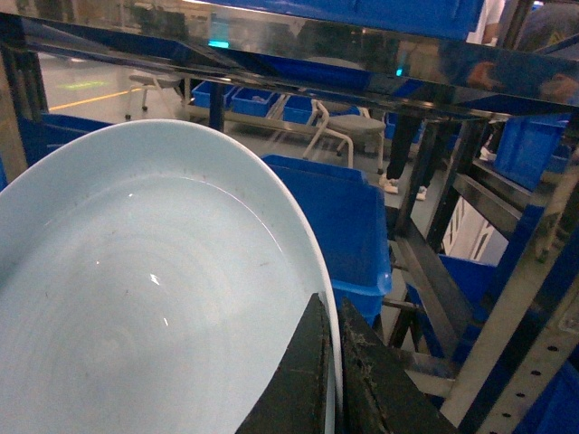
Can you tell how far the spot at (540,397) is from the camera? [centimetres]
59.6 centimetres.
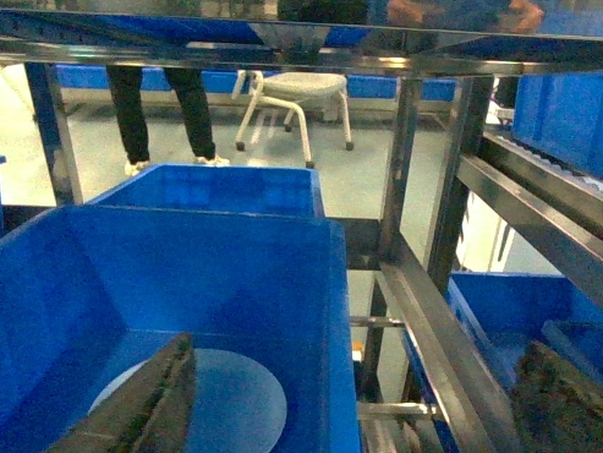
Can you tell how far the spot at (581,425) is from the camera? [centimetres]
7.7 centimetres.
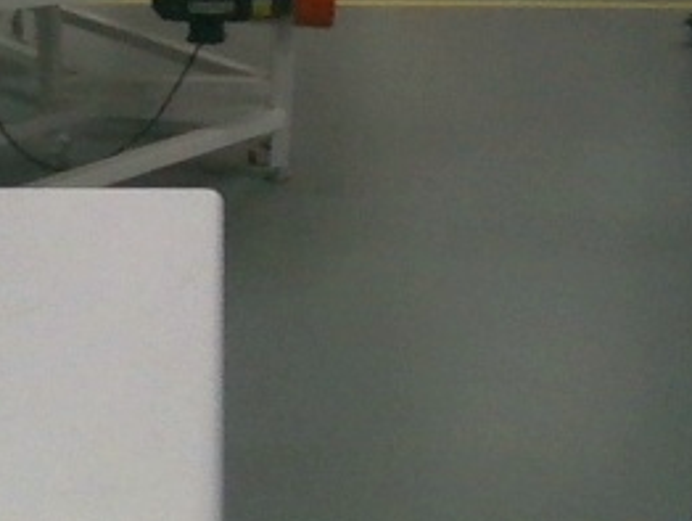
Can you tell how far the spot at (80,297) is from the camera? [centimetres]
62.2 centimetres.
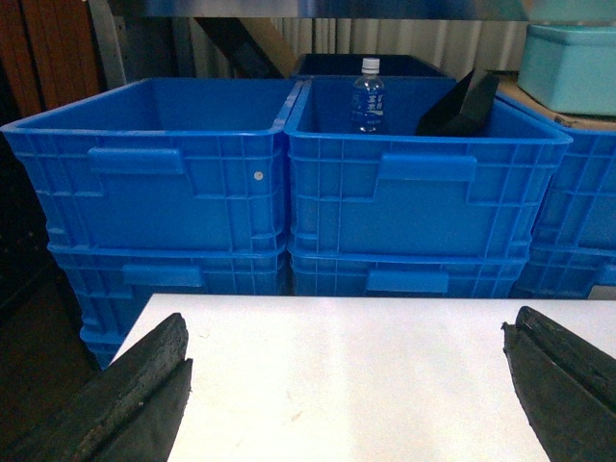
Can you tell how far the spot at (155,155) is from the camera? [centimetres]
42.0 centimetres.
